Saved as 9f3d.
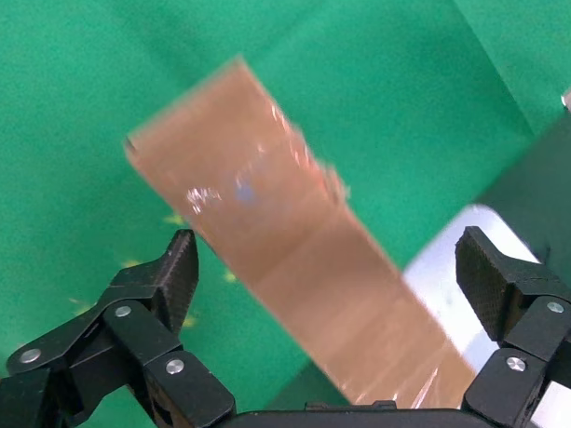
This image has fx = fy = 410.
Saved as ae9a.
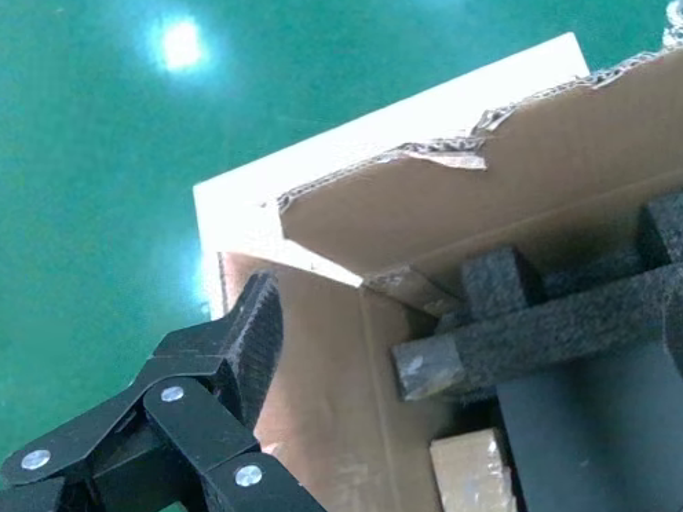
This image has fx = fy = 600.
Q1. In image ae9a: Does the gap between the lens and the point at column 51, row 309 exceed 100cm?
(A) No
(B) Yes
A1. (A)

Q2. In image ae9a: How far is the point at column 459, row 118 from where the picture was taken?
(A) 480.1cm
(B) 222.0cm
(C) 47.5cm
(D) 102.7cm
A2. (C)

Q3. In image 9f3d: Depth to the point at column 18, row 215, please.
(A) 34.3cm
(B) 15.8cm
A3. (A)

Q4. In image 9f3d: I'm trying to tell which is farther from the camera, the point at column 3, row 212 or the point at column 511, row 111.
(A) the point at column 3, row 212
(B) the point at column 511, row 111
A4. (B)

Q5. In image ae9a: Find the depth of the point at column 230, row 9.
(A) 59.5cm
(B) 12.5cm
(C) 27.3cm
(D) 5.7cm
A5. (A)

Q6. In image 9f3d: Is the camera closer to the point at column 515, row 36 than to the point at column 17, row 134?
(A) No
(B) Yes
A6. (A)

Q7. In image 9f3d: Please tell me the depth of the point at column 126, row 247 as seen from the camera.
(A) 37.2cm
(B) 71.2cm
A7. (A)

